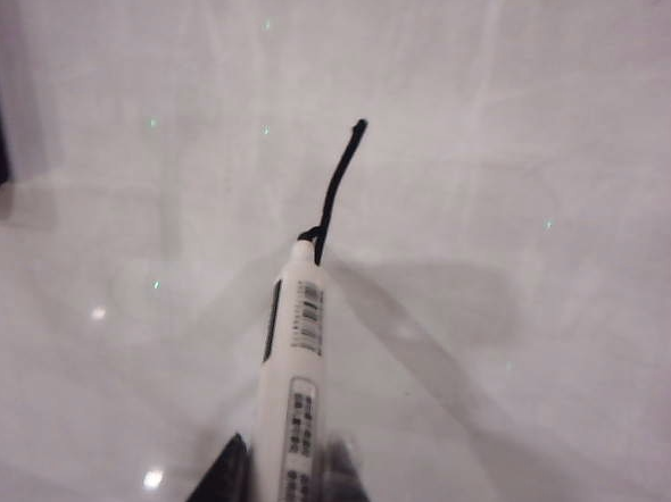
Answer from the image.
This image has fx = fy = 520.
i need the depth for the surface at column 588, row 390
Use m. 0.159 meters.
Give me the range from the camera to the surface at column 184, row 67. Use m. 0.153 meters.
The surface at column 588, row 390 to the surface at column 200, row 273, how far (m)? 0.130 meters.
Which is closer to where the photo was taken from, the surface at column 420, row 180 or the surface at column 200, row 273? The surface at column 420, row 180.
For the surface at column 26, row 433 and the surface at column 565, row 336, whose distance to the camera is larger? The surface at column 26, row 433.
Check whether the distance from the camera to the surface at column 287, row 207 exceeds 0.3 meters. No.
